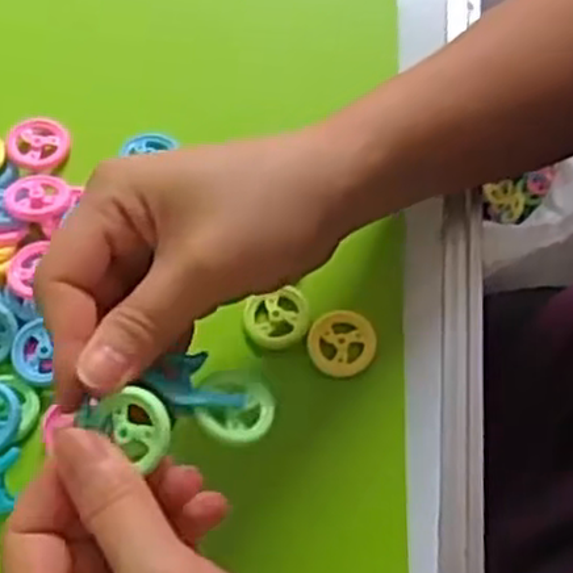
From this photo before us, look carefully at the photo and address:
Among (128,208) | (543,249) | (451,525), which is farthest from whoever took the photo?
(543,249)

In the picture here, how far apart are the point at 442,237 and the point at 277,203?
129mm

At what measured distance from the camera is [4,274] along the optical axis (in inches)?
16.26

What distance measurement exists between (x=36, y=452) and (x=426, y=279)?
187 millimetres

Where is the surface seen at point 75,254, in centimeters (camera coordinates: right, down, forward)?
(-7.2, -1.1, 31.5)

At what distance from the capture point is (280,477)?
1.265 ft

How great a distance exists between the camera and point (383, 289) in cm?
41.3

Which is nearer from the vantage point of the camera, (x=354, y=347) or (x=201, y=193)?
(x=201, y=193)

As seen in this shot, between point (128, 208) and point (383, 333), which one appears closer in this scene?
point (128, 208)

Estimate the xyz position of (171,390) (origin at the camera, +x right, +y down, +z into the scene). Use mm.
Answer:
(-40, 36, 320)

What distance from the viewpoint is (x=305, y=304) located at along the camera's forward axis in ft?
1.334

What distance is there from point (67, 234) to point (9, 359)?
11.5cm

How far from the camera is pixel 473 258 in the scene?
434 mm

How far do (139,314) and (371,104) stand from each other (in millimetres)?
127

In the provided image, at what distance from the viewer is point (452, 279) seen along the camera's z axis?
42.8 cm

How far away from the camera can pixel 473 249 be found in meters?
0.438

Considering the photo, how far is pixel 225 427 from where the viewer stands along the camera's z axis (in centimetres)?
32.4

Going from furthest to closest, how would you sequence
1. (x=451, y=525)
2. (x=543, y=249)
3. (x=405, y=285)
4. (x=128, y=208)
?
(x=543, y=249), (x=405, y=285), (x=451, y=525), (x=128, y=208)

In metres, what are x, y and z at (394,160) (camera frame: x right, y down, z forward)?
(0.043, -0.049, 0.354)

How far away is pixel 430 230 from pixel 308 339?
8.1cm

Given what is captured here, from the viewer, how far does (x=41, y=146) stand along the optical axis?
0.449m

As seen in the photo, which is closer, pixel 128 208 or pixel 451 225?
pixel 128 208

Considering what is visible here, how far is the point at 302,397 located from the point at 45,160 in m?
0.174
